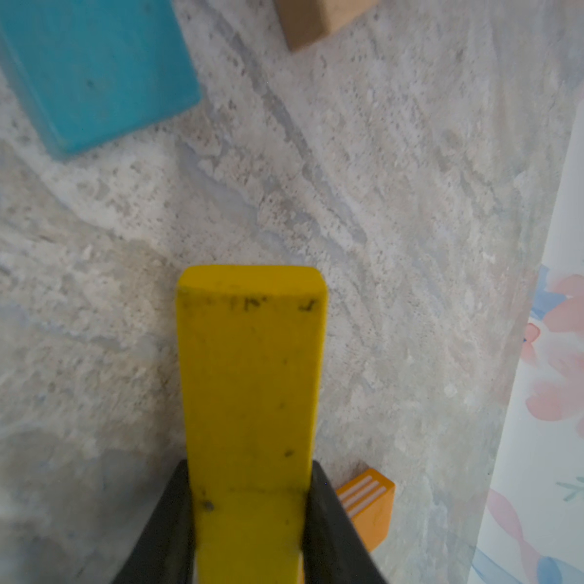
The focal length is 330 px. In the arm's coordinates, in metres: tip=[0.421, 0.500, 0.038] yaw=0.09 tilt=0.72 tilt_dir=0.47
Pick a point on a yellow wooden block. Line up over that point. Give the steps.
Yellow wooden block: at (248, 311)
Spot straight below the gripper: (254, 478)
Error right in the picture: about -0.014 m
Error up in the picture: about 0.053 m
Picture right, in the arm's axes = (cos(yaw), sin(yaw)) = (cos(0.09), sin(0.09)) = (0.996, 0.090)
Picture up, in the arm's axes = (-sin(yaw), cos(yaw)) = (-0.090, 0.996)
Move = error right * picture right + error up * picture up = -0.014 * (0.996, 0.090) + 0.053 * (-0.090, 0.996) = (-0.019, 0.052) m
Target = tip + move = (0.421, 0.500) + (-0.019, 0.052) = (0.402, 0.552) m
Length of the move = sqrt((-0.019)^2 + 0.052^2) = 0.055 m
Lined up to begin with (within 0.02 m)? 0.055 >= 0.02, so no
